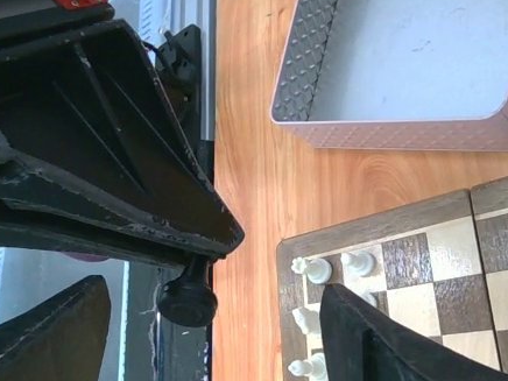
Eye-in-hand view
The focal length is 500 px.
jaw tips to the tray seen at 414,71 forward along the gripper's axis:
233 mm
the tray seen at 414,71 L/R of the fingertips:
Right
